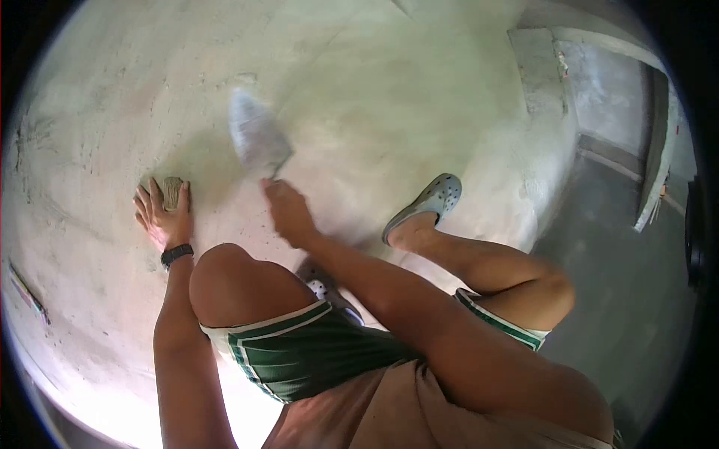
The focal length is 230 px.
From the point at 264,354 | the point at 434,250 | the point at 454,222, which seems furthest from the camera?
the point at 454,222

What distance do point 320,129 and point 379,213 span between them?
285mm

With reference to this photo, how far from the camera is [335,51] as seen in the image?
0.39 m

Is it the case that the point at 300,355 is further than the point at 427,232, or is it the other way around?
the point at 427,232

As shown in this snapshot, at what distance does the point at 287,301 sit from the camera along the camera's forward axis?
1.021 feet

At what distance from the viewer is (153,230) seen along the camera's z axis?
1.117 feet

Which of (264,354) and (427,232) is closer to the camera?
(264,354)

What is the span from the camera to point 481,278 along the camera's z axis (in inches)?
18.06

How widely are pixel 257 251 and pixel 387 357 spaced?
0.39m

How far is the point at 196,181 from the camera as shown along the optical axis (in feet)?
1.32

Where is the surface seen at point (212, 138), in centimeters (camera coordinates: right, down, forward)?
(-28.3, -19.4, 38.0)

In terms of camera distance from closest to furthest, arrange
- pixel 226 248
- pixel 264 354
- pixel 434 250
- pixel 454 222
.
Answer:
pixel 264 354 → pixel 226 248 → pixel 434 250 → pixel 454 222

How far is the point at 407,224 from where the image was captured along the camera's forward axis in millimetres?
619

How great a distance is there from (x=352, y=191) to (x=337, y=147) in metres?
0.12

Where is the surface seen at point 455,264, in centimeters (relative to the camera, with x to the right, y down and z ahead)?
(25.2, 7.4, 51.1)

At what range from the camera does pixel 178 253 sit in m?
0.37

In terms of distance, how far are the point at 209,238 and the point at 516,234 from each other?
151.3 centimetres

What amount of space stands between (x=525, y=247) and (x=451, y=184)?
1259mm

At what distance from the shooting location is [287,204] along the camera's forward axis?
0.38 m

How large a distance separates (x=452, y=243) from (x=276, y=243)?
17.20 inches

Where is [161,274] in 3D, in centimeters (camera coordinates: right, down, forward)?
(-49.9, 10.9, 45.1)

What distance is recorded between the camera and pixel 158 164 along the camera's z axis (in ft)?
1.13
